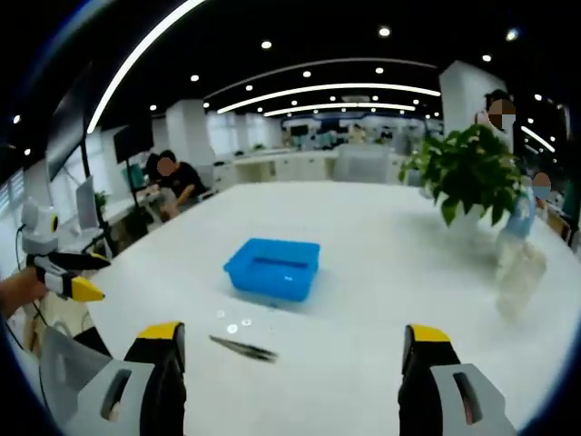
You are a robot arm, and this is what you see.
Query: Find the distance between the surface at (x=303, y=214) and the camera.
Result: 0.675 m
Query: How far is the surface at (x=242, y=219) from where the picture was taken?
Result: 0.700 m
Query: Range to the surface at (x=211, y=361)?
Result: 0.224 m
